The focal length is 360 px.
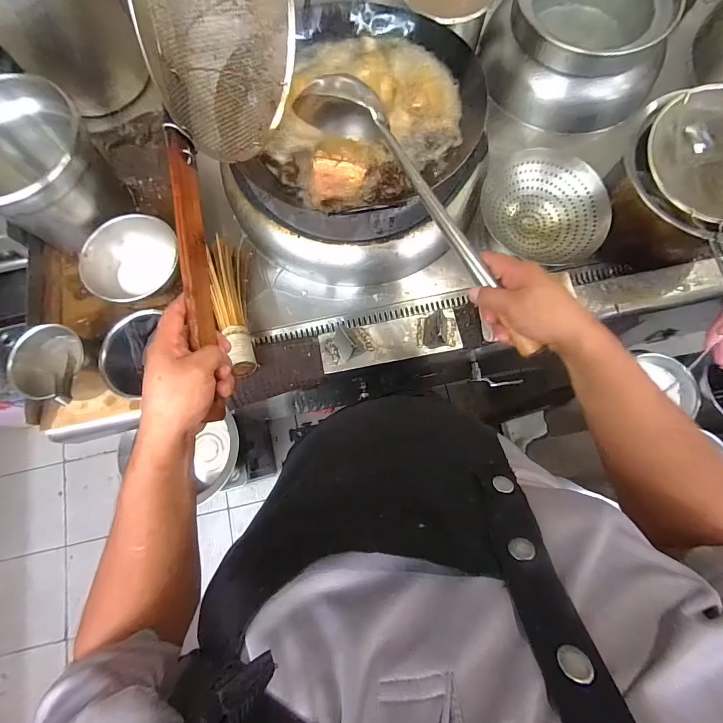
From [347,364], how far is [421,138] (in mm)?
411

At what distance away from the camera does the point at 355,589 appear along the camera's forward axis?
0.699ft

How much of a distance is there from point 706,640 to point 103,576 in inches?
17.05

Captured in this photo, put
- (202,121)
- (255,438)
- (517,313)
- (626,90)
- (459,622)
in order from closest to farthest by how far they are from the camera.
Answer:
(459,622) < (517,313) < (202,121) < (626,90) < (255,438)

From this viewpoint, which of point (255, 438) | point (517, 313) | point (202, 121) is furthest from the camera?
point (255, 438)

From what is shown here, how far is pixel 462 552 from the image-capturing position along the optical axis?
225 mm

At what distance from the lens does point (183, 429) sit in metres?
0.34

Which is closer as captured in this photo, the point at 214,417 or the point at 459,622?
the point at 459,622

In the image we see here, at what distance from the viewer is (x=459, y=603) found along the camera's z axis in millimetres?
198

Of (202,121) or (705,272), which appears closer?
(202,121)

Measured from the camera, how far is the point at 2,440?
135.1 cm

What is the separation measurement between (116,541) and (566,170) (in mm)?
902

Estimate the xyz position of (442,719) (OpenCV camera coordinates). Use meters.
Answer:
(0.035, 0.154, 0.156)

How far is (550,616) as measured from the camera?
18.7 centimetres

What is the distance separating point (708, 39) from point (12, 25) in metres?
1.39

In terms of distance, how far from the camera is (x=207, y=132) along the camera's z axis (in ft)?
1.61

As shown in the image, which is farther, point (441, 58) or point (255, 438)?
point (255, 438)

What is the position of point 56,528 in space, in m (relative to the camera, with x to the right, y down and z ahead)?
(-1.154, 0.631, 1.373)

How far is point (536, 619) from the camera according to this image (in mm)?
187

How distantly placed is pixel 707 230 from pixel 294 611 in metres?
0.76

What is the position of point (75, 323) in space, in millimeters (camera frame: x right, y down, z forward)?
(-545, -72, 690)

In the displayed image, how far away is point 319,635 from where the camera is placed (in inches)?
7.70

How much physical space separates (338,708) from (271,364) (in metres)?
0.54
